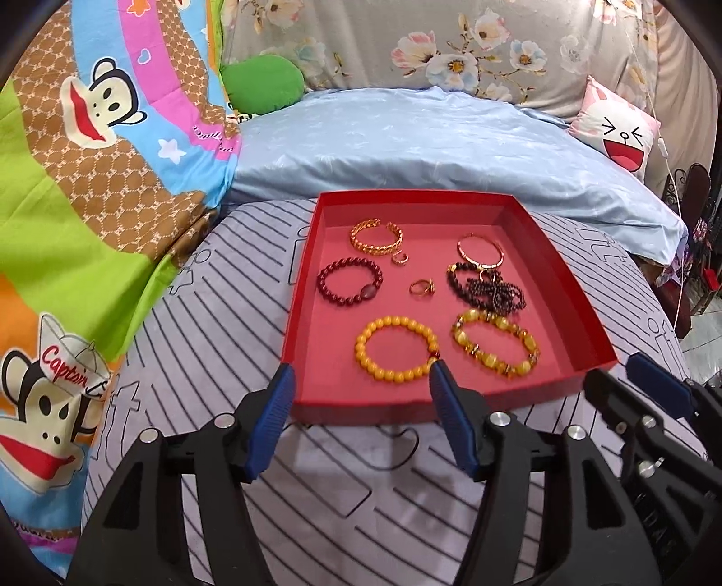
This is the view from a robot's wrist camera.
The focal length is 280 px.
A straight line from the green cushion located at (262,86) to the pale blue quilt located at (429,149) would be 74.2 centimeters long.
A straight line from the gold woven cuff located at (377,238) to the red tray located at (582,316) would be 23.3 centimeters long.
A straight line from the striped grey cloth located at (217,289) to the spot at pixel (224,83) would be 88.6 centimeters long.
A straight line from the spot at pixel (142,257) to the spot at pixel (349,221) would be 27.3 centimeters long.
A straight line from the spot at pixel (517,287) to the spot at pixel (485,382) would be 10.1 centimeters long.
A straight line from the spot at pixel (375,195) to the spot at pixel (286,526) would be 32.5 centimeters long.
Weighing the spot at pixel (375,195) against the red tray located at (582,316) for camera distance, the nearer is the red tray located at (582,316).
In this image, the depth of the pale blue quilt located at (429,149) is roughly 44.2 centimeters.
